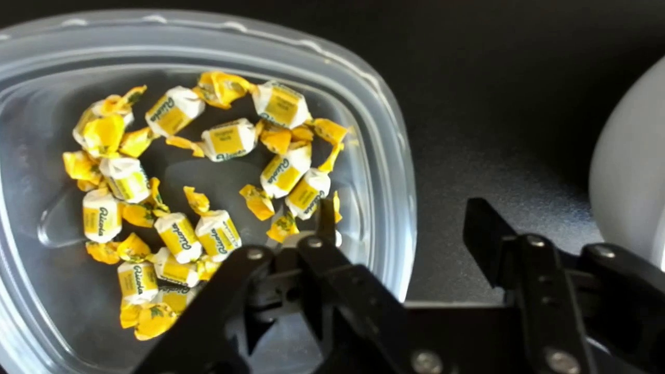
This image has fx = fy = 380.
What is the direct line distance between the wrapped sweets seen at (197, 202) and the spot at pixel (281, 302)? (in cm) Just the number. 8.3
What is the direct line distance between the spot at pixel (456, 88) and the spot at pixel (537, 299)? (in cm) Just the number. 11.8
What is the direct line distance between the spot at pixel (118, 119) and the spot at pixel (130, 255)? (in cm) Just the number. 7.1
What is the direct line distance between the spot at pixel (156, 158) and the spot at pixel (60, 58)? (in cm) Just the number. 6.7
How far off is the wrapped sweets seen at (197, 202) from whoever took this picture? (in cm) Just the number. 17.8
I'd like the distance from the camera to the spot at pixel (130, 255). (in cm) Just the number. 19.2
